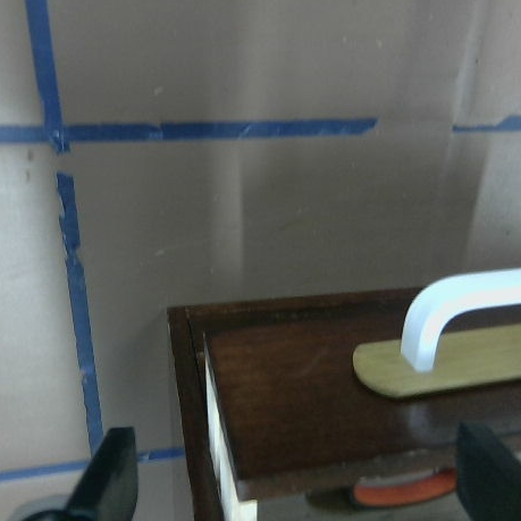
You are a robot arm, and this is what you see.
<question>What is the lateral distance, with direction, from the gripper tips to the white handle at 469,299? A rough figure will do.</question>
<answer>8cm to the right, approximately.</answer>
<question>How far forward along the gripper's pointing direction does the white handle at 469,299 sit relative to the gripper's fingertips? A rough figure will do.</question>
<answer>Around 7cm to go.</answer>
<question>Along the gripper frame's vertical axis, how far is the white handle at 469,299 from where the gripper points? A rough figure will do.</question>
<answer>Go 3cm up.</answer>
